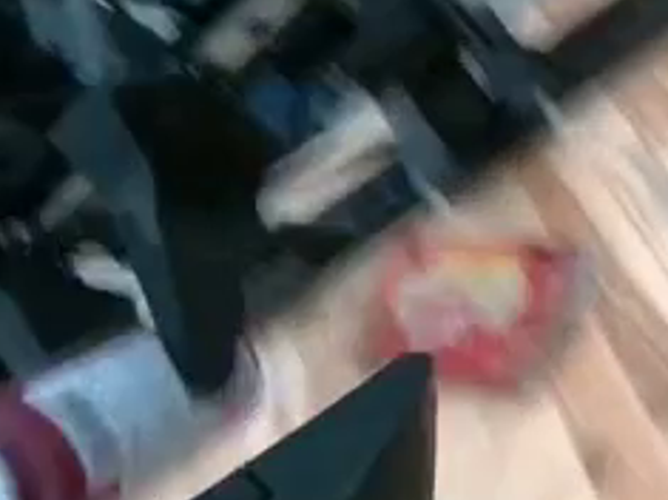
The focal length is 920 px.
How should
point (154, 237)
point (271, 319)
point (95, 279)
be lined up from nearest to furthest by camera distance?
point (154, 237) → point (95, 279) → point (271, 319)

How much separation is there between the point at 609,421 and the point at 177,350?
31.9 centimetres

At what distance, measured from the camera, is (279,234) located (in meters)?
0.725

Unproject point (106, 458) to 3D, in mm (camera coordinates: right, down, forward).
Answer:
(-46, 43, 205)

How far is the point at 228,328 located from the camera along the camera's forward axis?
23.8cm

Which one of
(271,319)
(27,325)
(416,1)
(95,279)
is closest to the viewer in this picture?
(27,325)

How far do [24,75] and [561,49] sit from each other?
527mm

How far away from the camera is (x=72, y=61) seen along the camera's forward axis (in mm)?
268

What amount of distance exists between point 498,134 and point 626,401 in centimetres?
27.6

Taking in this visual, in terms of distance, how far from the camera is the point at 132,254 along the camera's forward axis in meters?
0.238

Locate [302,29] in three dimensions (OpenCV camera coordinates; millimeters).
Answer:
(-8, -61, 261)

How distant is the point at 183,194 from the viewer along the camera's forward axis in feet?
0.811

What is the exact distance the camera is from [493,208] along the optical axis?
2.173 feet

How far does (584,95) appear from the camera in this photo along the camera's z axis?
676mm

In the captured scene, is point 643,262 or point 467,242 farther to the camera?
point 467,242

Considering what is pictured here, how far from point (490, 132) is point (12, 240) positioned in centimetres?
47.1

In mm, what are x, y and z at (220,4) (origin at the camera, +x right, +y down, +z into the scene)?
(-28, -64, 249)

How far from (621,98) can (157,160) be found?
48.4cm

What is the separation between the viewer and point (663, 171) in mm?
570

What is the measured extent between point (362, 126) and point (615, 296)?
1.241 ft

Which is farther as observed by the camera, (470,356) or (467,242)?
(467,242)

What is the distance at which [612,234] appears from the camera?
56.5 cm

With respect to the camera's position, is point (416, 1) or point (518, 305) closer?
point (518, 305)
